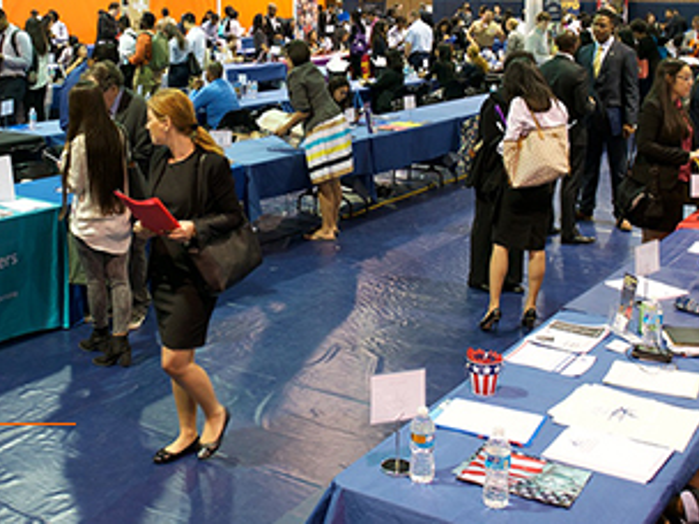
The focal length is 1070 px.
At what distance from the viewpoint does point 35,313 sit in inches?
207

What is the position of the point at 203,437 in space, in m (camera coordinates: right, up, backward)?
(-0.54, -0.65, -3.94)

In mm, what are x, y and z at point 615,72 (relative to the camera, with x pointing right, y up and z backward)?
(1804, 1294, -7426)

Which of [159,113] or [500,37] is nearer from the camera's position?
[159,113]

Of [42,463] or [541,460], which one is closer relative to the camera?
[541,460]

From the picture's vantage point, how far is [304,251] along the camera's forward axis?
23.0ft

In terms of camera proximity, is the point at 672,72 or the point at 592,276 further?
the point at 592,276

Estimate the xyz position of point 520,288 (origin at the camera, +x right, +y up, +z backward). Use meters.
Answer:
(0.96, -0.15, -6.09)

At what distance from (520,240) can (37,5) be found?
705 inches

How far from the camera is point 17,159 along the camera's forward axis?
731 centimetres

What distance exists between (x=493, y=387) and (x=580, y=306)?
1020 mm

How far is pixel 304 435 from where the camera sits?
13.7 feet

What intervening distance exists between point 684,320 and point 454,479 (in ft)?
5.26

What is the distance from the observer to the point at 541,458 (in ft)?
8.85

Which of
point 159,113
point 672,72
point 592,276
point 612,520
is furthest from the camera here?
point 592,276

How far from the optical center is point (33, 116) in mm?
11947

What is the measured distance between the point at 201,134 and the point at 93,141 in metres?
0.85

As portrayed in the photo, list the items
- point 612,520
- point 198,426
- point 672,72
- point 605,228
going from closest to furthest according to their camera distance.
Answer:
point 612,520
point 198,426
point 672,72
point 605,228

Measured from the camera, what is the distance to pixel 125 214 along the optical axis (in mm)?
4655

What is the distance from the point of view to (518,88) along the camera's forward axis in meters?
5.01

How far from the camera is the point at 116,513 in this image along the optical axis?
138 inches

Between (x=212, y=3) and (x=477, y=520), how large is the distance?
2437 centimetres

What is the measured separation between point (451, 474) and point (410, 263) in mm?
4271
